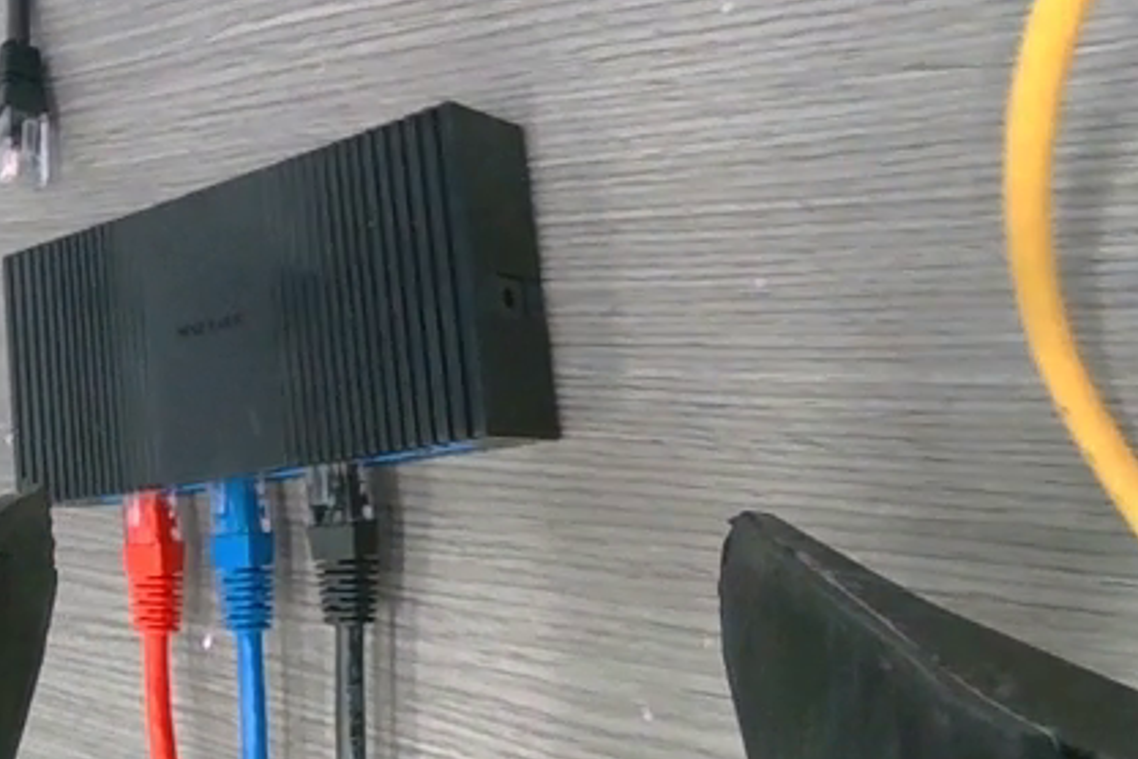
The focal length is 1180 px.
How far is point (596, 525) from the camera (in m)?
0.234
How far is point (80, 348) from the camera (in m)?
0.284
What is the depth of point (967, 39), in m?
0.198
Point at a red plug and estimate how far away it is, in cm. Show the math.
Pixel: (154, 531)
Edges: (152, 492), (152, 632)
Size in the image = 632 − 492 = 140 px
Actual size ≈ 3.3 cm
Depth = focal length × actual size / size in the image = 1180 × 3.3 / 140 = 27.8 cm
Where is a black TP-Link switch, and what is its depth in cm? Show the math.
Pixel: (282, 326)
Edges: (252, 172), (292, 467)
Size in the image = √((292 − 252)² + (467 − 172)²) = 298 px
Actual size ≈ 6.4 cm
Depth = focal length × actual size / size in the image = 1180 × 6.4 / 298 = 25.3 cm
